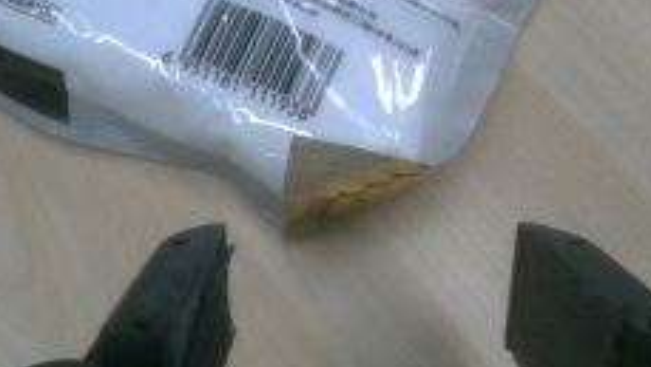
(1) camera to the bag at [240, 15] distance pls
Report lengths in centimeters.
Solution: 13.3
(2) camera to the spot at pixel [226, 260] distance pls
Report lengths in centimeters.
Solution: 9.4
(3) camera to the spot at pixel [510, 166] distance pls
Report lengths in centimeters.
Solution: 14.8
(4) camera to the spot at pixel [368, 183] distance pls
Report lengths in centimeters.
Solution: 13.1
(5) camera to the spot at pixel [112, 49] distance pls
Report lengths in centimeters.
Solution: 13.4
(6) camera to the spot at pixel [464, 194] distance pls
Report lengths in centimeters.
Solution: 14.6
